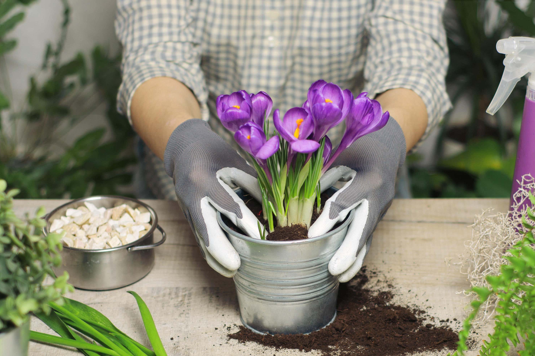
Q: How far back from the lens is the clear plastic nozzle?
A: 89.3 cm
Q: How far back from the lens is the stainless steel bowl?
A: 96.3 cm
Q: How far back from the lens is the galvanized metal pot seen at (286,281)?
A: 86.3 cm
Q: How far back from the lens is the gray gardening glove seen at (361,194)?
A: 89.7 cm
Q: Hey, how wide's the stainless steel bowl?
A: 10.8 cm
